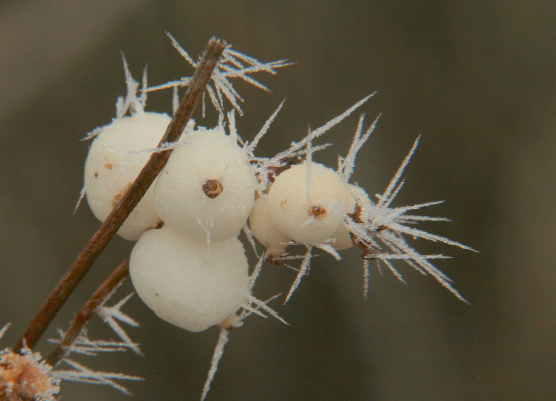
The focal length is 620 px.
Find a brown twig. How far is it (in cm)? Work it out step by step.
Pixel: (125, 201)
Edges: (18, 350), (225, 45)
Apparent span = √((225 − 18)² + (350 − 45)²) = 369 px
Real span ≈ 3.7 cm
Depth = focal length × real span / apparent span = 620 × 3.7 / 369 = 6.2 cm
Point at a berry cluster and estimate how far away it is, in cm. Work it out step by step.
Pixel: (232, 195)
Edges: (84, 178), (468, 248)
Apparent span = √((468 − 84)² + (248 − 178)²) = 390 px
Real span ≈ 4.1 cm
Depth = focal length × real span / apparent span = 620 × 4.1 / 390 = 6.5 cm
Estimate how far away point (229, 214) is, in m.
0.060
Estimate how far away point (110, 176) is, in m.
0.067
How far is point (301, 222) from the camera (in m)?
0.059
